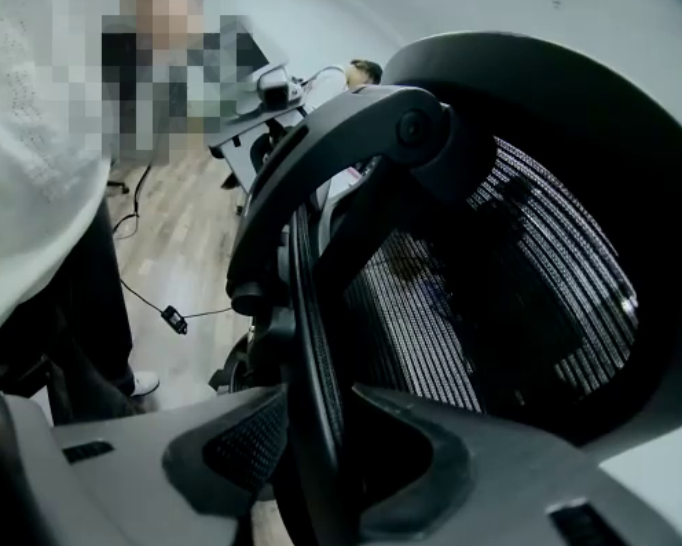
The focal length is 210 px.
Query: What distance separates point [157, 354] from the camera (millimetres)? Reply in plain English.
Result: The depth at point [157, 354] is 660 mm.
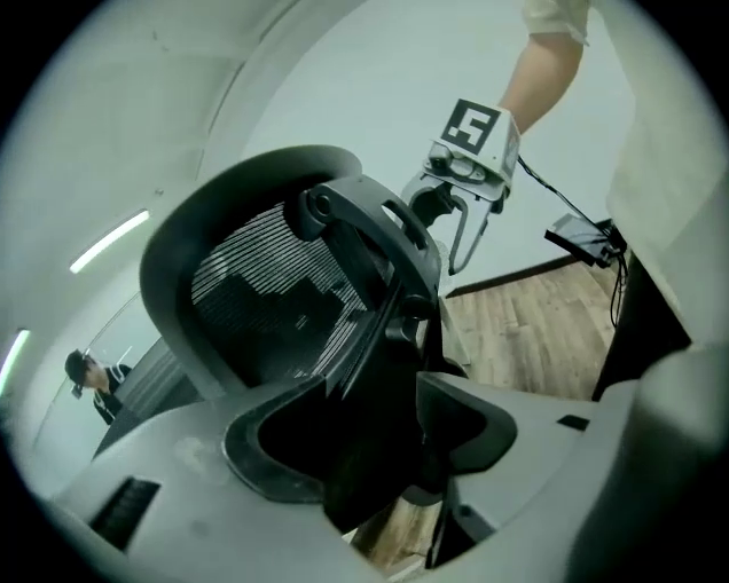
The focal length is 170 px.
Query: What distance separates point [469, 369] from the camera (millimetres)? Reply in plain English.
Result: The depth at point [469, 369] is 891 mm.
